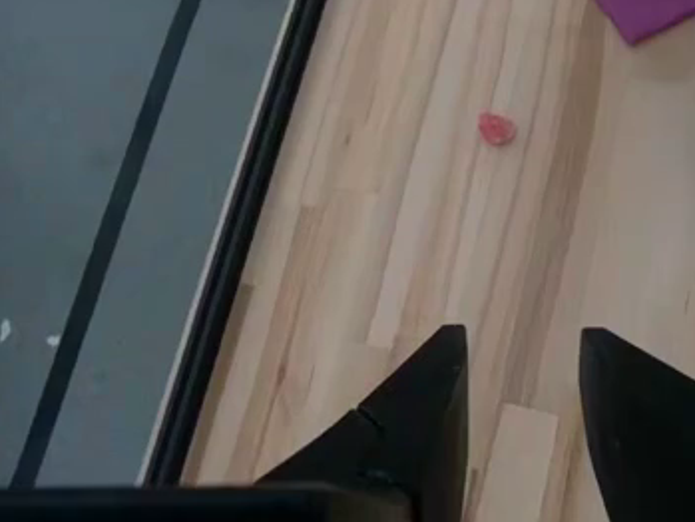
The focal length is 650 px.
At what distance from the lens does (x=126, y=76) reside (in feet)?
6.356

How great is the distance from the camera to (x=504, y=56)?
52.9cm

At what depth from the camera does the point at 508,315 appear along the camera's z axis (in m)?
0.476

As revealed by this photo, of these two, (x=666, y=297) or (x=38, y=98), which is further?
(x=38, y=98)

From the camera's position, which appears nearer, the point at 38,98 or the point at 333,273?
the point at 333,273

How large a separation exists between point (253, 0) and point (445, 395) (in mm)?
1900

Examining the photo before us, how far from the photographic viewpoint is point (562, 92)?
1.638 ft

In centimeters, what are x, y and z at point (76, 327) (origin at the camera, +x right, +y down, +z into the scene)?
(-67.1, 16.8, 178.1)

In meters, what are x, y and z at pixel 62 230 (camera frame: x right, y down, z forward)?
(-0.746, -0.084, 1.883)

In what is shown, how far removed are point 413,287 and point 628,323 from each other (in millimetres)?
168

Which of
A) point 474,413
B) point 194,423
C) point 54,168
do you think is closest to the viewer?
point 474,413

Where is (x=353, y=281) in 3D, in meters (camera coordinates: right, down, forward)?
(0.007, 0.017, 0.539)

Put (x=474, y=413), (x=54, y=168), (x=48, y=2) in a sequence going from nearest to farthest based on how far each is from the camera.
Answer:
(x=474, y=413)
(x=54, y=168)
(x=48, y=2)

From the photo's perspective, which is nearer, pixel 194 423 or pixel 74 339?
pixel 194 423

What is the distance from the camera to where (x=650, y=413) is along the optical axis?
2.77 inches

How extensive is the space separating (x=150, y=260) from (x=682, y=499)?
174.9 centimetres

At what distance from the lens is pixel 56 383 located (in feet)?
5.780

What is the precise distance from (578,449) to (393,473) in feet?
1.375

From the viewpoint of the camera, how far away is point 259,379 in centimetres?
55.4

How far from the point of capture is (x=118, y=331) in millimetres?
1719

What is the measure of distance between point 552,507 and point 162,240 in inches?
57.04

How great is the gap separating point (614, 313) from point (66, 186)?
177.1 cm

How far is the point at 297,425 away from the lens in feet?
1.740
